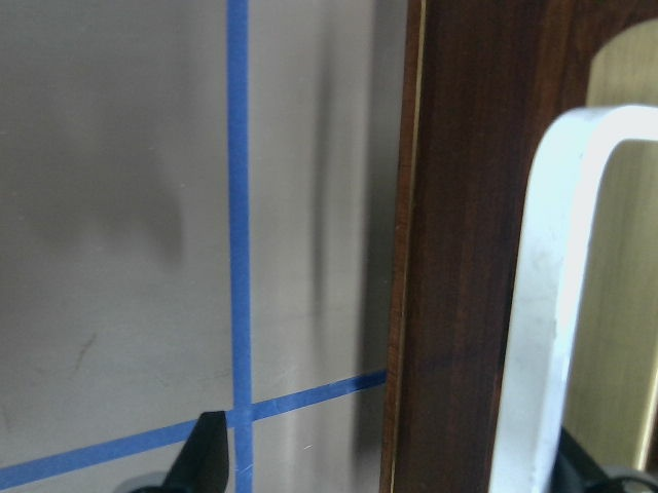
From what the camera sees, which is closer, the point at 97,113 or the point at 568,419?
the point at 568,419

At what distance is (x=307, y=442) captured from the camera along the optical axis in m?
0.277

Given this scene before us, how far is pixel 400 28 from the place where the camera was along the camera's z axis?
0.257 meters

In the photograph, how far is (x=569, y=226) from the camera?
0.112 metres

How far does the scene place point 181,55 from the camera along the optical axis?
0.202 m

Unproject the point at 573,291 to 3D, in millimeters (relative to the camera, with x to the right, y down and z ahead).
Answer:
(58, 10, 115)

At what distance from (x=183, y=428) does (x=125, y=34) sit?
180 millimetres

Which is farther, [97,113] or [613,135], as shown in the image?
[97,113]

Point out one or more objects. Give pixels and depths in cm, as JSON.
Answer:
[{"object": "pale handle", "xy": [535, 309], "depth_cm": 11.8}]

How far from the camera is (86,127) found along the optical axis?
0.189 m

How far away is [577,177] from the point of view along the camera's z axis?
0.112 meters

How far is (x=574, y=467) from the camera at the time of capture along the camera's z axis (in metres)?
0.111

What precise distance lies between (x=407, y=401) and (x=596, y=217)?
0.170 metres

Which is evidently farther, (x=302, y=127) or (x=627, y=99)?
(x=302, y=127)

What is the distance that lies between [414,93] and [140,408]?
8.22 inches

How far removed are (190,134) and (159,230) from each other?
0.045 meters

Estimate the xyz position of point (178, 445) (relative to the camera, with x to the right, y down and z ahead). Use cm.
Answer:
(-7.6, 9.7, 23.5)

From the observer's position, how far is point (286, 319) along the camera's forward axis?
254mm
